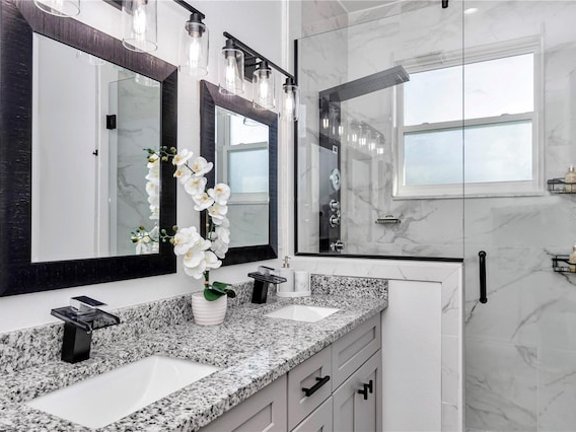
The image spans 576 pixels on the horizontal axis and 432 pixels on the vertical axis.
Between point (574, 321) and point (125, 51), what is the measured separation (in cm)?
239

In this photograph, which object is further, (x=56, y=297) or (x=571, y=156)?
(x=571, y=156)

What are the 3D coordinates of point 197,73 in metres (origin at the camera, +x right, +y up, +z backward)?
(-0.33, 0.51, -1.51)

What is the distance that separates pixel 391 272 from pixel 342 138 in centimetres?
78

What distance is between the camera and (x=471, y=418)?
2.36 metres

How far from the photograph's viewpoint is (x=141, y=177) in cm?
141

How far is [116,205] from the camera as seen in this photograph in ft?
4.33

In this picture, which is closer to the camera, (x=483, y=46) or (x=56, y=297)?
(x=56, y=297)

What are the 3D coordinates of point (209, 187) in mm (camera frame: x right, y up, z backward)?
(-327, 120, -1734)

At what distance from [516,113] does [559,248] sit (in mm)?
757

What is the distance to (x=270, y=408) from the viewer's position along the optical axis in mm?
1105

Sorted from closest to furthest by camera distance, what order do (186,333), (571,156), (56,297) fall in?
(56,297) → (186,333) → (571,156)

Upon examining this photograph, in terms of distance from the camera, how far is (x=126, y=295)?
1347mm

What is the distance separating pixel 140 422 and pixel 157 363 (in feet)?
1.46

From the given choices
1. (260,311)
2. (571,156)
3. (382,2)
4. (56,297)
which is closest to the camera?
(56,297)

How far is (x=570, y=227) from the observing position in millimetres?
2130

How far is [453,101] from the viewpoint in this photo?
2209 millimetres

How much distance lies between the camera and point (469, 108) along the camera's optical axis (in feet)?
7.80

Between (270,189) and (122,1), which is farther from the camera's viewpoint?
(270,189)

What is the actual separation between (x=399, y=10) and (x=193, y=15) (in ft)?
4.27

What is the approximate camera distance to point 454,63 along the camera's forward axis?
2.23 m

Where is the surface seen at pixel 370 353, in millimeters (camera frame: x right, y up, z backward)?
(367, -612, -1873)

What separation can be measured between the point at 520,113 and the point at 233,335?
6.42 ft
